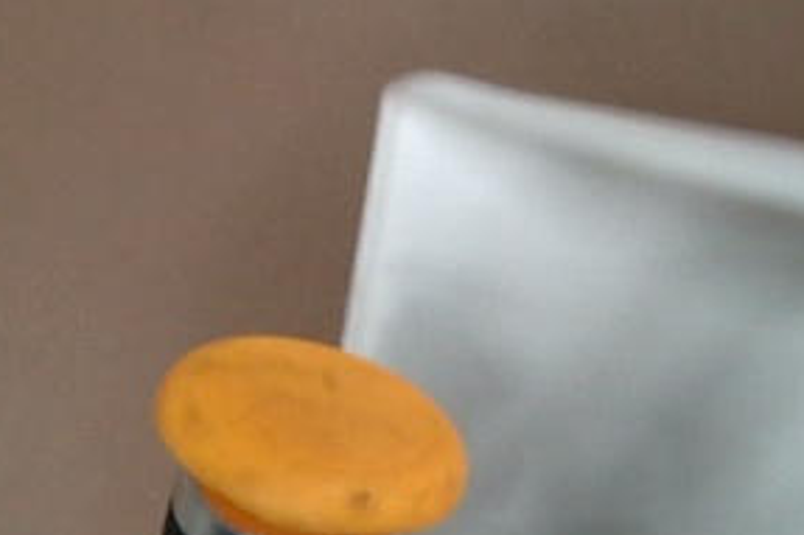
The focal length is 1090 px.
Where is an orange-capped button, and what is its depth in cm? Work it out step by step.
Pixel: (329, 452)
Opposite edges: (163, 387), (455, 503)
Size in the image = sqrt((455 - 163)**2 + (503 - 387)**2) = 314 px
Actual size ~ 3.7 cm
Depth = focal length * actual size / size in the image = 1090 * 3.7 / 314 = 12.8 cm
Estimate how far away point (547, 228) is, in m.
0.205
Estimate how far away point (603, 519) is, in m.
0.226
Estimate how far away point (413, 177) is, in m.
0.208
